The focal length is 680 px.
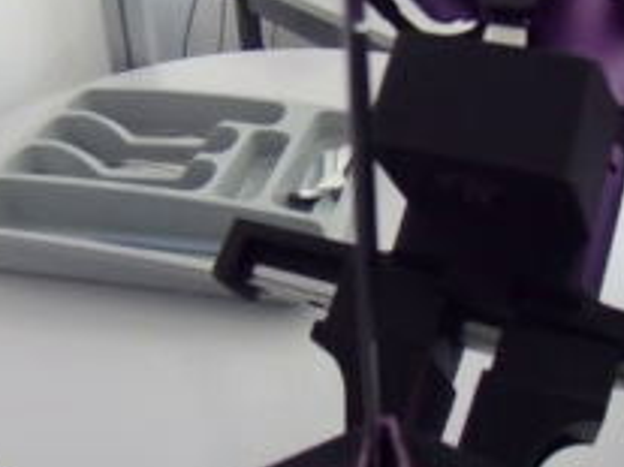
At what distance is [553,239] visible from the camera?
14.7cm

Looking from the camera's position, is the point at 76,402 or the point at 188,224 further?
the point at 188,224

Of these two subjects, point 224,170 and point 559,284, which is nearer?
point 559,284

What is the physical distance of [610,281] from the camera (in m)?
0.528

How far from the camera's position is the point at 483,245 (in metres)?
0.157

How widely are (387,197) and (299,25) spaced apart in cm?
73.8

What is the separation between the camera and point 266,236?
20.2 centimetres

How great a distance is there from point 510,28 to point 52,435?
1.374 feet

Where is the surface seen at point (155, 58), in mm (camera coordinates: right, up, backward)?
(-237, 262, -984)

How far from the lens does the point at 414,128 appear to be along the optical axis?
5.17 inches

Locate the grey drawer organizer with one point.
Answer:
(155, 185)

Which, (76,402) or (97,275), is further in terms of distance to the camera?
(97,275)

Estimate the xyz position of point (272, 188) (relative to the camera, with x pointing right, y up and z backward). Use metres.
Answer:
(-0.034, 0.040, -0.595)

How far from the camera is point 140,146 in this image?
71.4cm

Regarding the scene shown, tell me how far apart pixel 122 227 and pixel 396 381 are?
1.630ft

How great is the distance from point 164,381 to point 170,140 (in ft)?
1.048

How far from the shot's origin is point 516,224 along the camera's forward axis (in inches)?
5.74

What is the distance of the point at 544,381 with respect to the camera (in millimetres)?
150
